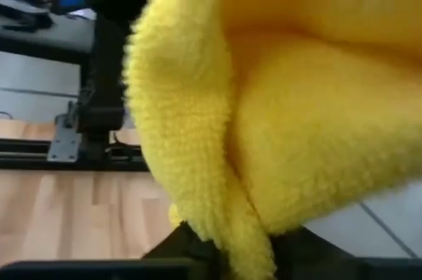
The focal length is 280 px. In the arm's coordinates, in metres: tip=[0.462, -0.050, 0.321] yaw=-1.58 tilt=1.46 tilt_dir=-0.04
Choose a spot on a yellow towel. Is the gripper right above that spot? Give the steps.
Yellow towel: pixel (249, 246)
Going straight down, the gripper lands at: (232, 203)
Error right in the picture ≈ -0.003 m
Error up in the picture ≈ -0.037 m
Picture right, in the arm's axes = (cos(yaw), sin(yaw)) = (cos(-1.58), sin(-1.58)) = (-0.009, -1.000)
Picture up, in the arm's axes = (-sin(yaw), cos(yaw)) = (1.000, -0.009)
Move = error right × picture right + error up × picture up = -0.003 × (-0.009, -1.000) + (-0.037) × (1.000, -0.009) = (-0.037, 0.003) m
Goal = tip + move = (0.462, -0.050) + (-0.037, 0.003) = (0.425, -0.047) m
Length of the move = √((-0.037)² + 0.003²) = 0.037 m
Lined up (within 0.02 m)? 0.037 ≥ 0.02, so no
